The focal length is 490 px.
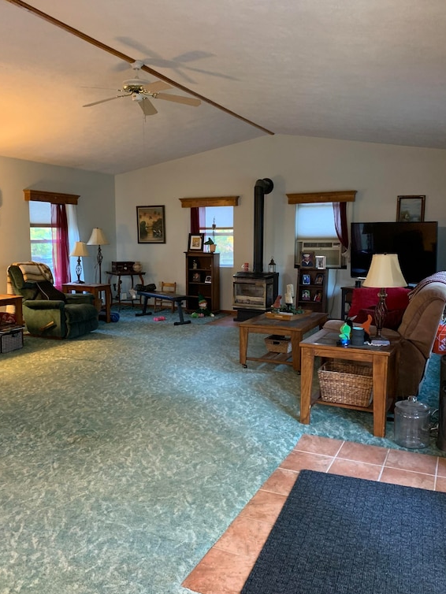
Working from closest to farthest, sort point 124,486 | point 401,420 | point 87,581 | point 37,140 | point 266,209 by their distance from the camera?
point 87,581
point 124,486
point 401,420
point 37,140
point 266,209

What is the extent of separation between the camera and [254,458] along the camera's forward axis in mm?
3132

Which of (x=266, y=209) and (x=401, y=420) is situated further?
(x=266, y=209)

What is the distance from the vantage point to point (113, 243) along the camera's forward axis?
31.8 feet

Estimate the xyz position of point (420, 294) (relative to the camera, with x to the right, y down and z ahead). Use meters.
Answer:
(1.58, -0.02, 3.93)

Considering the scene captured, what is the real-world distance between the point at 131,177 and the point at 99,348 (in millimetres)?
4437

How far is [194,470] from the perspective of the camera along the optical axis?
2975 millimetres

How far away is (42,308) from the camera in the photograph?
6.77 meters

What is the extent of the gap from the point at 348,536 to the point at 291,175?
258 inches

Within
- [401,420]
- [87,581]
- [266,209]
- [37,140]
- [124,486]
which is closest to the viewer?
[87,581]

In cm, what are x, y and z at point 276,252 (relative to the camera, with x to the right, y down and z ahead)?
(90, -75, 836)

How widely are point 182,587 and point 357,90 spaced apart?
4.36m

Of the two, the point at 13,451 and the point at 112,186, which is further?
the point at 112,186

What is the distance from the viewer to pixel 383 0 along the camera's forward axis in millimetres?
2808

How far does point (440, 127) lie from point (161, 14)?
3512 mm

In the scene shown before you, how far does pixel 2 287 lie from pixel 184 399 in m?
4.46

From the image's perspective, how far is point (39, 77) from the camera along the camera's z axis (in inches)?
195

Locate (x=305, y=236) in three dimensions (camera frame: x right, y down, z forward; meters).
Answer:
(1.37, -1.00, 8.18)

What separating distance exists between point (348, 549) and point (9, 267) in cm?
615

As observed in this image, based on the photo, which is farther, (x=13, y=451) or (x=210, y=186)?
(x=210, y=186)

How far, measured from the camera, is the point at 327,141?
7.73 metres

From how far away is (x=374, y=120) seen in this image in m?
5.83

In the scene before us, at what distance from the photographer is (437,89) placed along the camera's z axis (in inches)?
165
